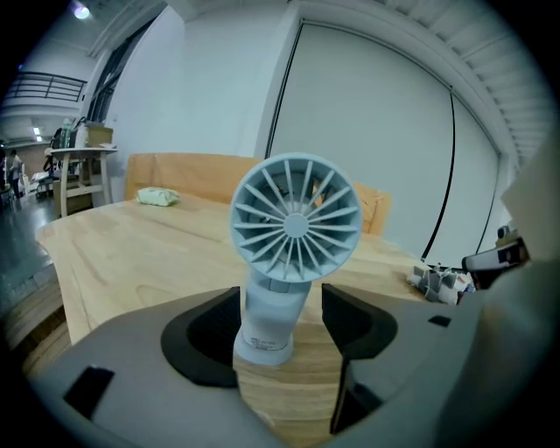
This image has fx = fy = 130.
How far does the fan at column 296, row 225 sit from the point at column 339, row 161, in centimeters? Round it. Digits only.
100
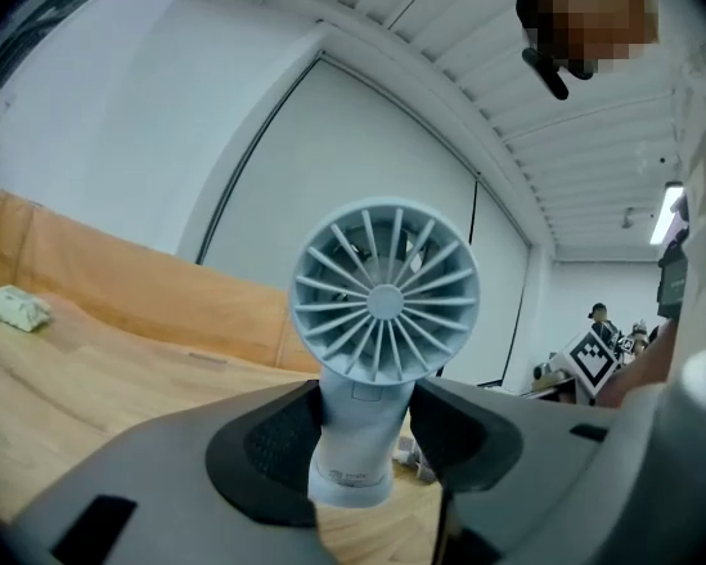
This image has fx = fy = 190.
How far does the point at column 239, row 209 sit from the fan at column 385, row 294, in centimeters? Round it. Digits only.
99
